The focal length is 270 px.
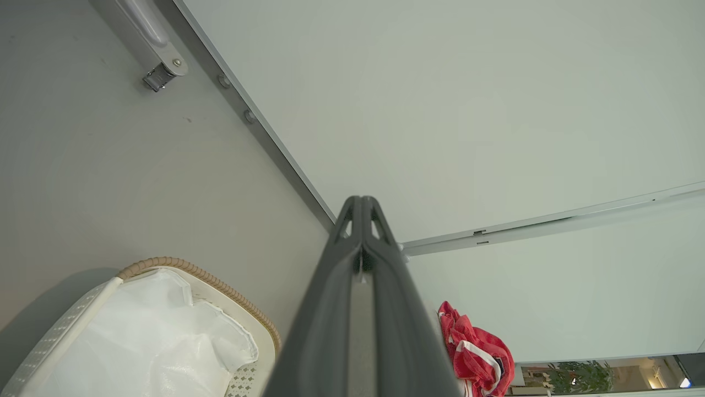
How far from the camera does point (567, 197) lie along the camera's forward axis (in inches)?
29.19

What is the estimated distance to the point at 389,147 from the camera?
73.8cm

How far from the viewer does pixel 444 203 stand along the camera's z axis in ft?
2.725

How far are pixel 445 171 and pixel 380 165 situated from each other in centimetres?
18.1

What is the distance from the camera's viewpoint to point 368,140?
0.736 meters

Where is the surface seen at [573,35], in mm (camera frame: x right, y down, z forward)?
(436, -346, 504)

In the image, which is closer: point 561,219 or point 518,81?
point 518,81

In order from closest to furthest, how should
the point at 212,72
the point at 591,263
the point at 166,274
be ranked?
the point at 166,274, the point at 212,72, the point at 591,263

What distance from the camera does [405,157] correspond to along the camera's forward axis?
75.1 centimetres

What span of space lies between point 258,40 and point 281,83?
10.4 centimetres

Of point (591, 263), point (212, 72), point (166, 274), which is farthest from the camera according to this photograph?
point (591, 263)

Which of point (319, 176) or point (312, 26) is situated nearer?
point (312, 26)

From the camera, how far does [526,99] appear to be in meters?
0.599

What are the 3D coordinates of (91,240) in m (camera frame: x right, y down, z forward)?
(-0.420, 0.049, 0.410)

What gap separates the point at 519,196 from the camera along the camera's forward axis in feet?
2.524

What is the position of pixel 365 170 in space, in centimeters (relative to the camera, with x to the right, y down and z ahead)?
(3.6, -11.9, 80.0)

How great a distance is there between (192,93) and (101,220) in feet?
1.277

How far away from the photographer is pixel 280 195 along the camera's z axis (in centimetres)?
86.1

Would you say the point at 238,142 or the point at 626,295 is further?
the point at 626,295

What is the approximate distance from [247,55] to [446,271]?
0.951 m

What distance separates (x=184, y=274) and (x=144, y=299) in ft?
0.220

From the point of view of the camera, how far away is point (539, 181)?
72.6cm

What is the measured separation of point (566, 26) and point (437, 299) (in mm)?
1000
